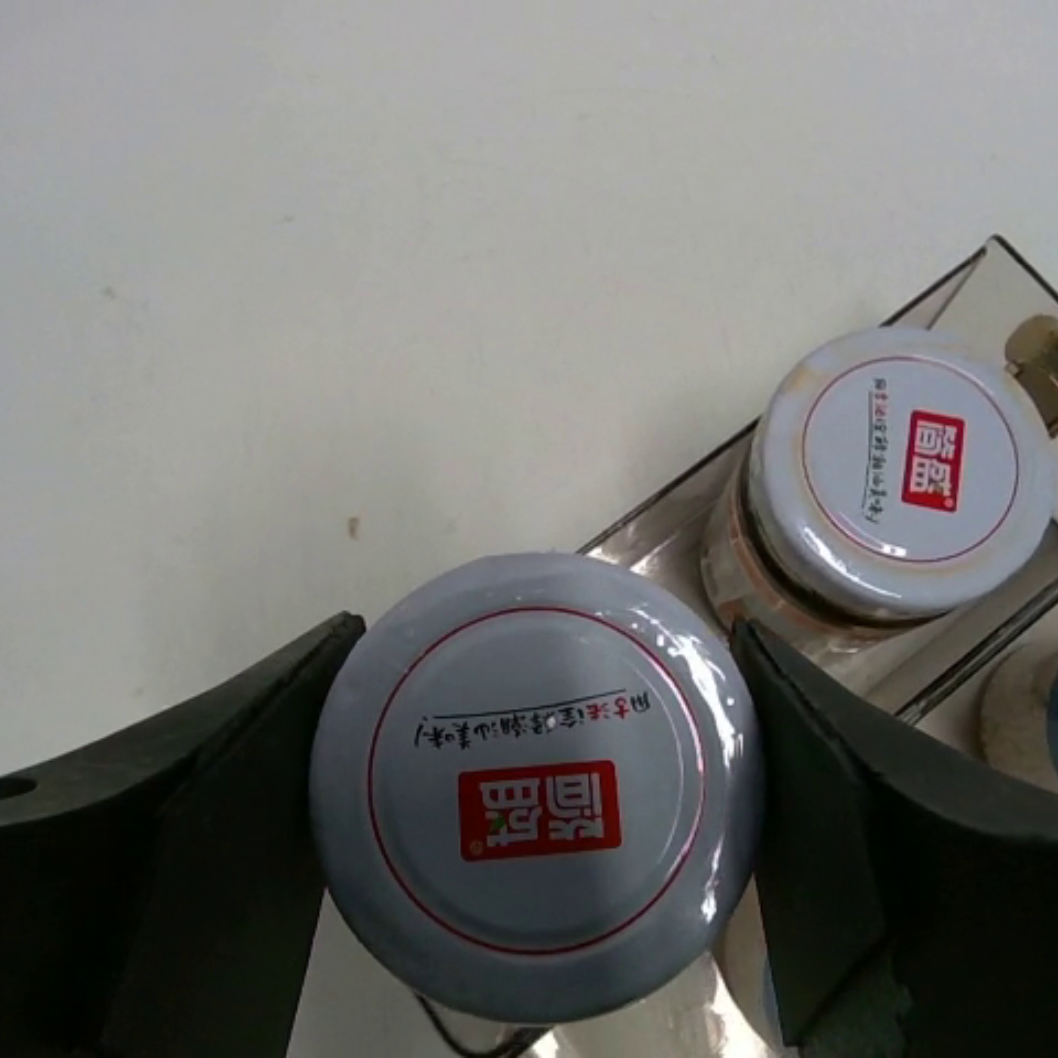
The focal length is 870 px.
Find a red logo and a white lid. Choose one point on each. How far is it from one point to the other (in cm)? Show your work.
Red logo: at (547, 810), depth ≈ 10.8 cm
White lid: at (536, 761), depth ≈ 11.0 cm
Gap across the image ≈ 0.6 cm
Depth gap = 11.0 - 10.8 = 0.2 cm
Total distance = √(gap across the image² + depth gap²) = √(0.6² + 0.2²) = 0.6 cm
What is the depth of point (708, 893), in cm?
10.8
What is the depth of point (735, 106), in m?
0.311
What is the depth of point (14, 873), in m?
0.056
